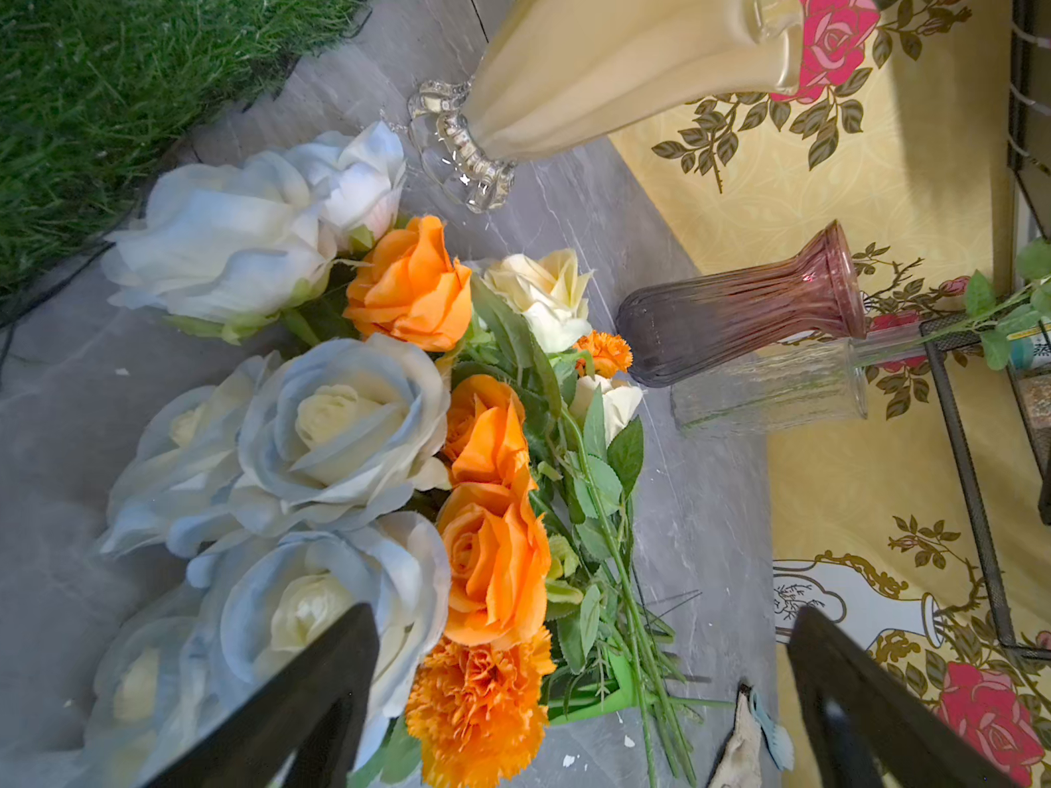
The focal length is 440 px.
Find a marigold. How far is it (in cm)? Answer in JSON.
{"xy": [474, 712], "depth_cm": 20.0}
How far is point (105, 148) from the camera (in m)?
0.168
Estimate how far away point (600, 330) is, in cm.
45.2
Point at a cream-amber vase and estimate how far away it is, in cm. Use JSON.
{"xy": [594, 60], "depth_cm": 23.5}
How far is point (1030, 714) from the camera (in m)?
0.549
